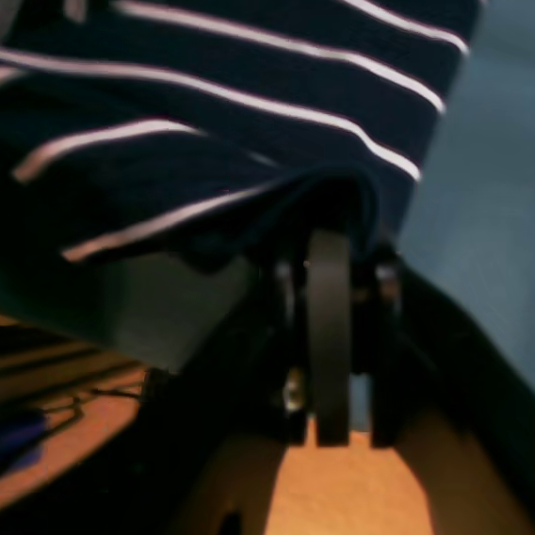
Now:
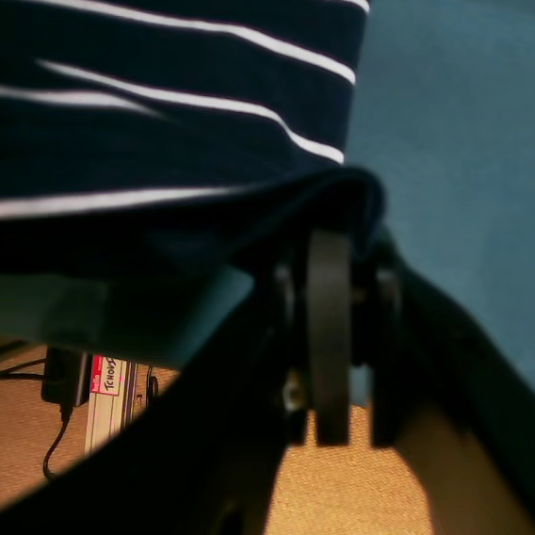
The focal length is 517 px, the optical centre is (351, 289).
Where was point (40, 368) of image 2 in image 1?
[133, 390]
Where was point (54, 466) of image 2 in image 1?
hidden
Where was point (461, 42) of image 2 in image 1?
out of view
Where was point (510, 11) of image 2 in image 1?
out of view
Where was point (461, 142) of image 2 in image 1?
out of view
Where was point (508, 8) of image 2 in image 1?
out of view
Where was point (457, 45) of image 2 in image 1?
out of view
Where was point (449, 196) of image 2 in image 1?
out of view
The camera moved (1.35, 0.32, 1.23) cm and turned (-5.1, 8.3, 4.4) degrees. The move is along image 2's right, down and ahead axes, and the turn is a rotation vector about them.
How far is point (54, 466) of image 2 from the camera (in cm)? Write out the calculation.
Same point in image 1: hidden, so can't triangulate
Depth by eye ≈ 102.5 cm
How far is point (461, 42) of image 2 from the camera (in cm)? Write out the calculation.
Same point in image 1: out of view, so can't triangulate
Depth by eye ≈ 19.5 cm
